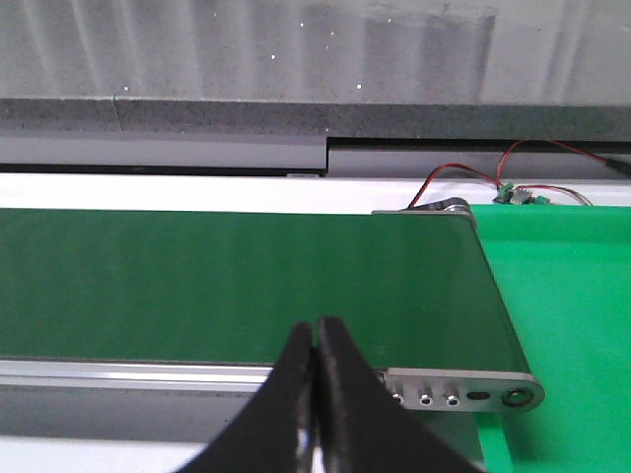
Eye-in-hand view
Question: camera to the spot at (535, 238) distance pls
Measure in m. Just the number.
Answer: 0.452

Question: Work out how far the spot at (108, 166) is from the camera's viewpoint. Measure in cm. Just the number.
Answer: 58.4

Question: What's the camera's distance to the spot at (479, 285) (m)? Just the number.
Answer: 0.309

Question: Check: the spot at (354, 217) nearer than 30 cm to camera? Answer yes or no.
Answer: No

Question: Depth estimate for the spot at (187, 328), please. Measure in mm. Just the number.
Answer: 283

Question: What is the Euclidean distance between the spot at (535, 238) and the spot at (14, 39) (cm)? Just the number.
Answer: 74.3

